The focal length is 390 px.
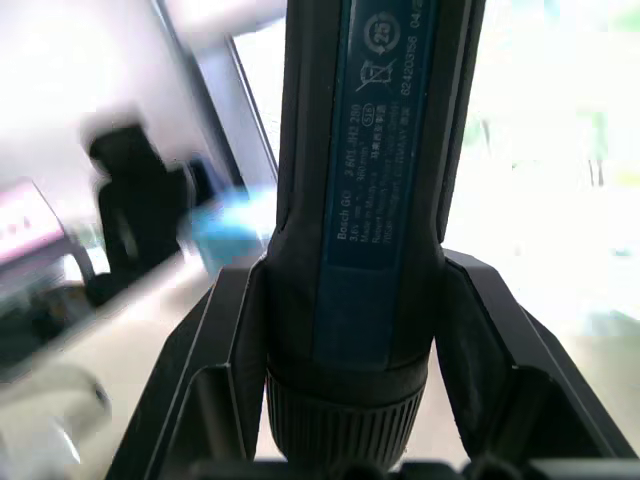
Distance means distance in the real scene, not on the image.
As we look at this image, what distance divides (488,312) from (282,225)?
0.039 meters

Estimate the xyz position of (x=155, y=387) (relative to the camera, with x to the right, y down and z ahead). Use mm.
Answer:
(-24, 22, 57)

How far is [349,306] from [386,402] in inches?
0.84

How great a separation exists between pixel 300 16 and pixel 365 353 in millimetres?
62

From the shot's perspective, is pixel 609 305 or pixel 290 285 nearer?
pixel 290 285

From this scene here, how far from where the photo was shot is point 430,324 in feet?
0.260

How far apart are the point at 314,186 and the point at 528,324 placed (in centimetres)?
4.3

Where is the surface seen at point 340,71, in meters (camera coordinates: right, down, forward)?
(0.003, -0.027, 0.063)

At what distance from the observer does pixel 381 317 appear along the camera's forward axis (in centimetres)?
7.6

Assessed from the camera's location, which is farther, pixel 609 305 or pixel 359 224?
pixel 609 305

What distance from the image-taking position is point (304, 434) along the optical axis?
0.082 metres

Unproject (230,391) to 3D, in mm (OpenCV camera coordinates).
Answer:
(-14, 24, 61)

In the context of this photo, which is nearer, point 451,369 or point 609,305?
point 451,369

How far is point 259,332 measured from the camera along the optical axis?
0.076 m

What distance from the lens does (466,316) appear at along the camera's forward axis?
6.9 cm

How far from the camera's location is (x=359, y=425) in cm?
7.8

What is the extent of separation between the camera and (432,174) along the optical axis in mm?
69

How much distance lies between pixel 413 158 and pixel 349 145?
1.1cm

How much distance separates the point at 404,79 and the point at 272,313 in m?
0.051

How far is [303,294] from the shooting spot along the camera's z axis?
0.077 metres

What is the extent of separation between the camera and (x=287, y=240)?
7.4 centimetres
